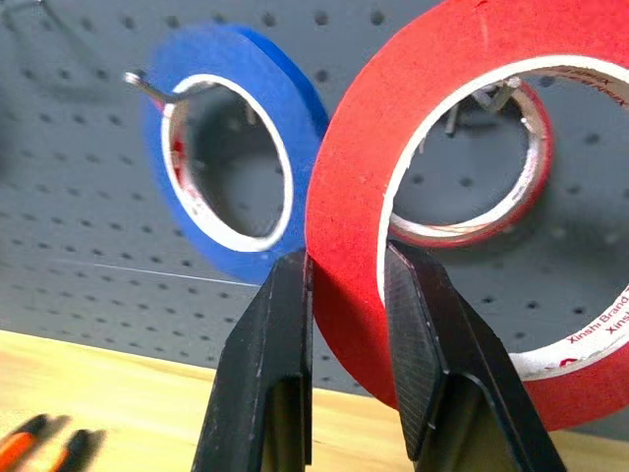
From where the picture was taken, the thinner red roll located at (x=525, y=177) is about 17.7cm away.
Looking through the camera, the spot at (x=185, y=189) is about 19.5cm away.
The distance between the lens and the spot at (x=431, y=401) is 6.2cm.
Measured in 3D, the distance from the spot at (x=185, y=189) to the thinner red roll located at (x=525, y=177) is 16.3cm.
